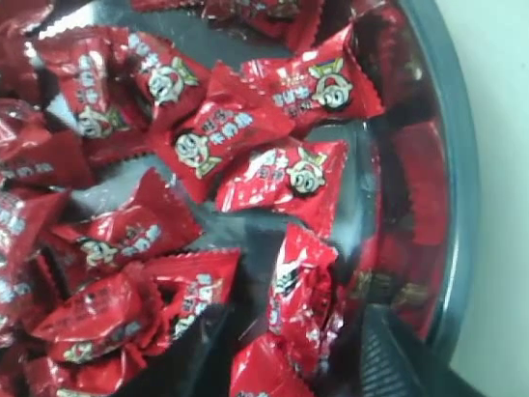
(1) Teleop check — nudging the hand 7 centimetres forward, would it still be short of the red candy at [292, 178]?
Solution: No
(2) What translation, sideways and vertical only, points the jaws at the red candy at [292, 178]? Say it as you would aloud.
Solution: Left zero centimetres, up three centimetres
